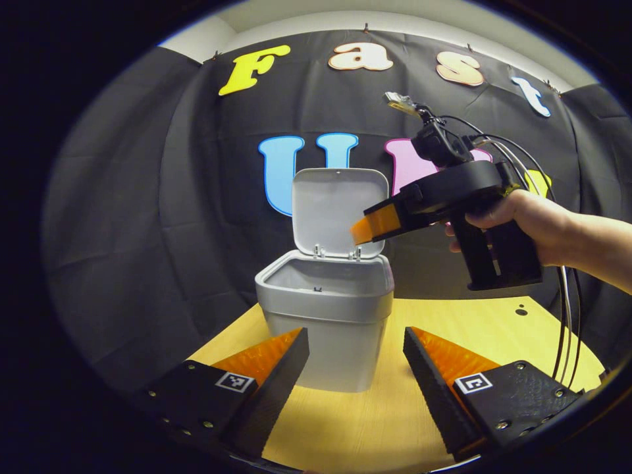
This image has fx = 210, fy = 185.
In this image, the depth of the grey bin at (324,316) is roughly 271 mm.
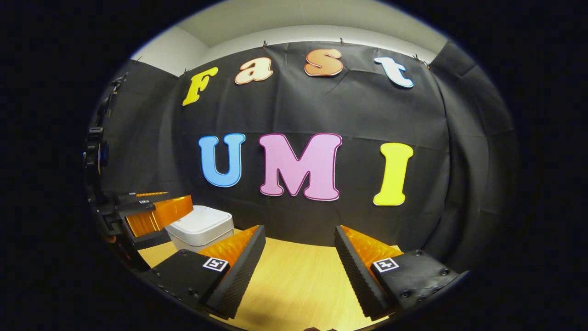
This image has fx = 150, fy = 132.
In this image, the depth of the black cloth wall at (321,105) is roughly 595 mm.
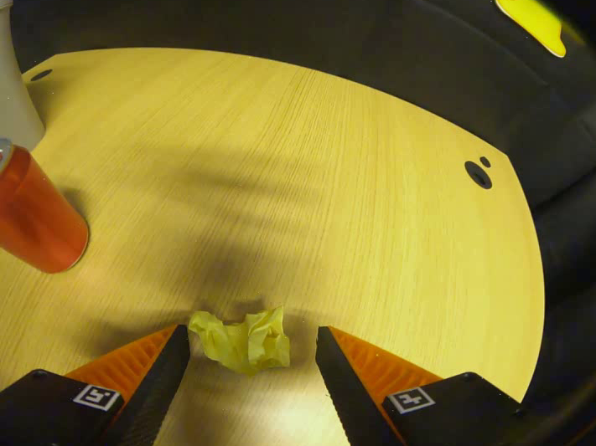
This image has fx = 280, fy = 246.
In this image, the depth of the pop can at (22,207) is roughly 80 mm.
